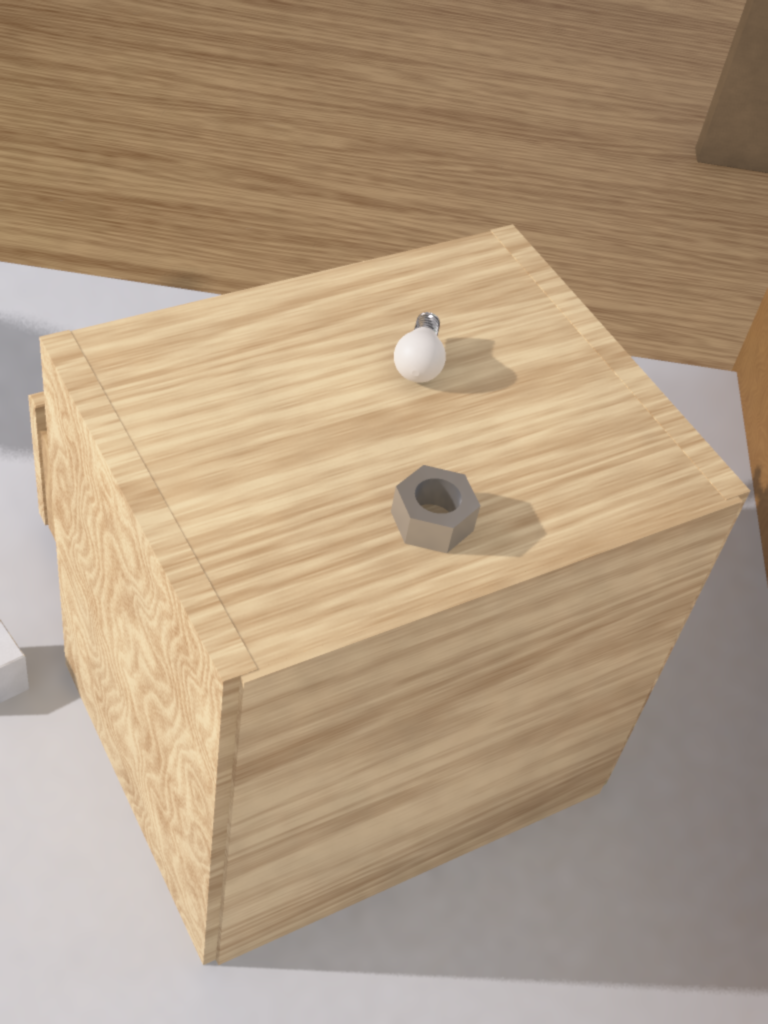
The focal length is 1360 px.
Input: What's the distance to the bulb at pixel [421, 350] from the camera position? I need it in centimeters. Answer in a sentence.
Output: The range from the camera to the bulb at pixel [421, 350] is 63.1 centimetres.
Input: How far away does point [625, 399] sit from the point where this was shot? I need it in centimeters. Answer in a sentence.
Output: Measured from the camera, point [625, 399] is 66.0 centimetres away.
Input: In this picture, how far from the camera is the nut at pixel [442, 495]? I need it in centimeters. Answer in a sentence.
Output: Relative to the camera, the nut at pixel [442, 495] sits at a depth of 59.3 centimetres.
Input: Estimate the camera's range to point [363, 766]. I need it in centimeters. Answer in a sentence.
Output: Looking through the camera, point [363, 766] is about 63.1 centimetres away.
Input: Where along the depth axis is point [211, 318], counting from the camera? I need it in centimeters. Answer in a sentence.
Output: Seen from the camera, point [211, 318] lies at a depth of 66.0 centimetres.
